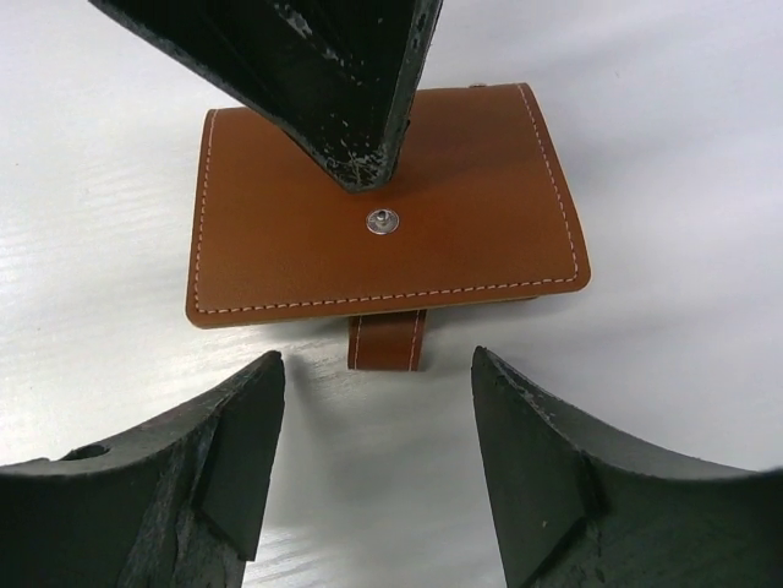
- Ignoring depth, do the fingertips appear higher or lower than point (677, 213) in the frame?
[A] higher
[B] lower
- [B]
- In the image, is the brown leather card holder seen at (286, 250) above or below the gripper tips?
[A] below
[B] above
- [B]
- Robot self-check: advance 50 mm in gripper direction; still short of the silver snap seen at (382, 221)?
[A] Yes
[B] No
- [B]
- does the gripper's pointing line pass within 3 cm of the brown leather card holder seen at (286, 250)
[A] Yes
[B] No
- [B]
